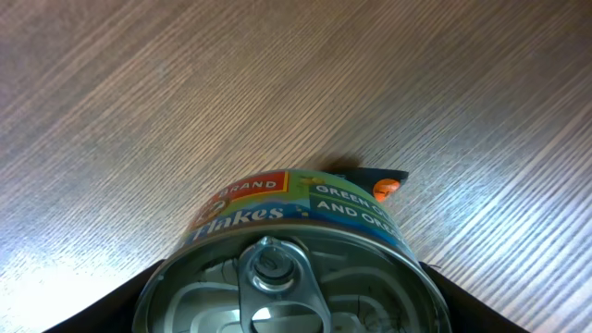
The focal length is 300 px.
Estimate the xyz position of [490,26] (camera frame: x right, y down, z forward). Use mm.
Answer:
(150, -105, 225)

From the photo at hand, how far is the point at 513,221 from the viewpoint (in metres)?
0.23

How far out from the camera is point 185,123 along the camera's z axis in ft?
0.69

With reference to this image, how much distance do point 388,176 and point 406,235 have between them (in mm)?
49

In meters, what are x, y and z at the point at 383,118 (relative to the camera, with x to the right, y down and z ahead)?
(0.067, -0.035, 0.222)

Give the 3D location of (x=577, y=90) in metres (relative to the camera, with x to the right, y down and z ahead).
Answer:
(0.223, -0.059, 0.233)

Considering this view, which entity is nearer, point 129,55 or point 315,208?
point 315,208

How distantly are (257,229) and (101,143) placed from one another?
7.73 inches

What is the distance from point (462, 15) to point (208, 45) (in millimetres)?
189

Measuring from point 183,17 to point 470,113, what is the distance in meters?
0.22

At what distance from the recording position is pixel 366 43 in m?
0.22

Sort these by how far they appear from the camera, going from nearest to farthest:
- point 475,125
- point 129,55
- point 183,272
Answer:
point 183,272, point 129,55, point 475,125

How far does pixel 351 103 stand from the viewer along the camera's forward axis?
220 mm

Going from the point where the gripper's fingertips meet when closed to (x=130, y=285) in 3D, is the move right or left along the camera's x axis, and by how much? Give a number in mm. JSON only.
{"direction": "left", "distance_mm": 40}

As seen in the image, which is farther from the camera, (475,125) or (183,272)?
(475,125)

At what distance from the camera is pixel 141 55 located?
20.7cm

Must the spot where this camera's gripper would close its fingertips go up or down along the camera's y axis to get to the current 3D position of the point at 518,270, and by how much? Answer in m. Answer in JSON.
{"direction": "down", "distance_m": 0.049}

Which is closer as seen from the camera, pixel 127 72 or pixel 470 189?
pixel 127 72

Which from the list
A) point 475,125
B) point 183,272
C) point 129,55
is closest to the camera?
point 183,272

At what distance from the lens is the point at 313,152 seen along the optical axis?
22.0 cm

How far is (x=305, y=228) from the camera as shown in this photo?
2.39 inches

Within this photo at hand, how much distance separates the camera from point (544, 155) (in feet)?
0.77

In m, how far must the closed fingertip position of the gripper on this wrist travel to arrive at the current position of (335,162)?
0.14

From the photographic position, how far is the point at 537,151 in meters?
0.23

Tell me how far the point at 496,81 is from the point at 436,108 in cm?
5.2

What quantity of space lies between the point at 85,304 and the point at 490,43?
0.36 meters

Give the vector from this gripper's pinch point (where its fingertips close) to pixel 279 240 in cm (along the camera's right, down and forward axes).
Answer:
(-0.3, -1.9, -3.3)
